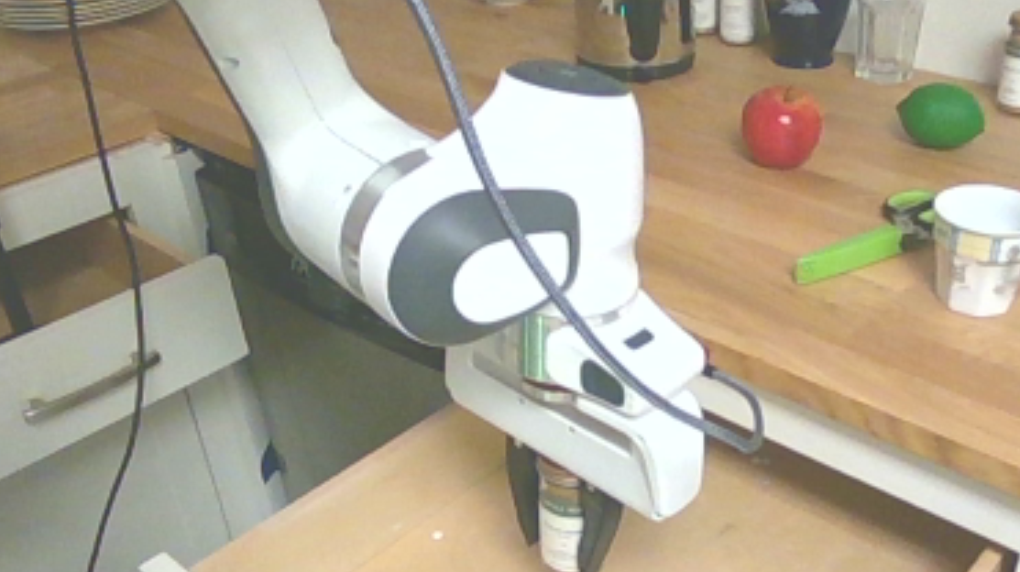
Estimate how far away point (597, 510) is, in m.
0.69
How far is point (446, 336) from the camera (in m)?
0.54
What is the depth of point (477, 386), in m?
0.71
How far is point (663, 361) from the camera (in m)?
0.61
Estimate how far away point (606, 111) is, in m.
0.56
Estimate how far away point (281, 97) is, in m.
0.55
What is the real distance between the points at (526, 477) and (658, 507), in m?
0.13
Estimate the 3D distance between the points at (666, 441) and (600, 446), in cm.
5.7
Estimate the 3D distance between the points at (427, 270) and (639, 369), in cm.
14.6
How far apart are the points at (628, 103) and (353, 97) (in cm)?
15.2
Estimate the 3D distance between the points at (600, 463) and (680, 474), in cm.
5.7
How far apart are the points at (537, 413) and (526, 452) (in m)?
0.05
